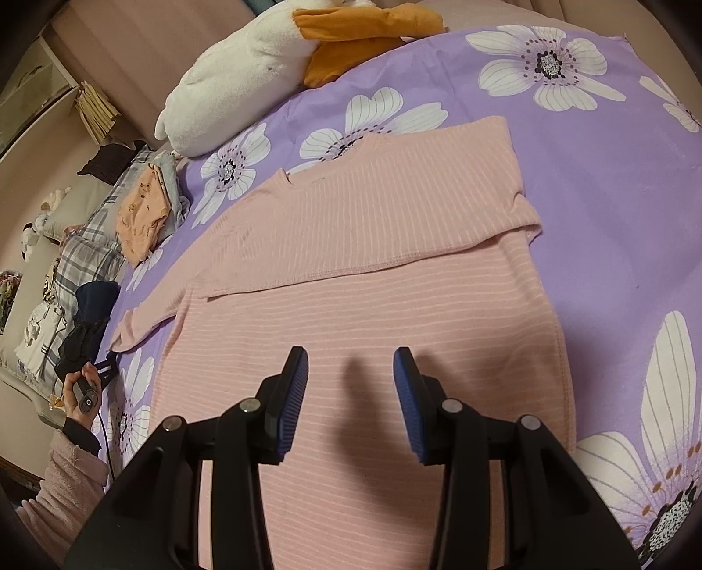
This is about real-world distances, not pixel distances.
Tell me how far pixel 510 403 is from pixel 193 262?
40.4 cm

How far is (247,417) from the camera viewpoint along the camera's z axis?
71 mm

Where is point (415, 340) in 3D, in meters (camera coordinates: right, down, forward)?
(0.034, 0.029, 0.144)

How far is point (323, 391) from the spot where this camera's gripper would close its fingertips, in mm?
41

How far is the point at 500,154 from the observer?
168 millimetres

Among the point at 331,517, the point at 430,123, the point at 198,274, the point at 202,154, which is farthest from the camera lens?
the point at 202,154

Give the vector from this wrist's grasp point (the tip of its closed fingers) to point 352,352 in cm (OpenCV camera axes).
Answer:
(-0.1, 0.3, 2.9)

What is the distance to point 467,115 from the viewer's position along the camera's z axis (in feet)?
0.778

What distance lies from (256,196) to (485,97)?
1.092ft

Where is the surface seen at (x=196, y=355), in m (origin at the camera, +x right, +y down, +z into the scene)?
(-0.157, 0.069, 0.233)

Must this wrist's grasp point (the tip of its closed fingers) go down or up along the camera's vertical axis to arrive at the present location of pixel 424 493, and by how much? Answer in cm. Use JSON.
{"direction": "down", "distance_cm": 6.3}

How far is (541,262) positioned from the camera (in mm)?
133

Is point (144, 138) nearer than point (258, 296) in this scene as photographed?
No

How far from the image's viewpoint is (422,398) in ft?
0.267

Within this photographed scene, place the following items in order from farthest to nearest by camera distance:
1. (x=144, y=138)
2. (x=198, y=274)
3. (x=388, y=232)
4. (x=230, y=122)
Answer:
(x=144, y=138)
(x=230, y=122)
(x=198, y=274)
(x=388, y=232)

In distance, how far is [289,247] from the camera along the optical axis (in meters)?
0.246

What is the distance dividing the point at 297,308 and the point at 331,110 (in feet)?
1.071

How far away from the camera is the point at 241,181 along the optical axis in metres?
0.432

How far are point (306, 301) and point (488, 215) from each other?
14.1cm

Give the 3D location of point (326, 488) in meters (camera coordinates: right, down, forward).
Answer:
(-0.015, 0.113, 0.120)

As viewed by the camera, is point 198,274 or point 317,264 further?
point 198,274

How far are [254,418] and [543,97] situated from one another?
15.40 inches

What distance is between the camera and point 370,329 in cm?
16.0

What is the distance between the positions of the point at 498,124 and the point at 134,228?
0.787m

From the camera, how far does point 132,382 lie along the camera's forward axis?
0.971 ft

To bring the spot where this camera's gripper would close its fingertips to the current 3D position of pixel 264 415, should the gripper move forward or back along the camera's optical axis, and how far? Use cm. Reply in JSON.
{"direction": "back", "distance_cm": 5.5}

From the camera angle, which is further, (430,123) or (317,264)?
(430,123)
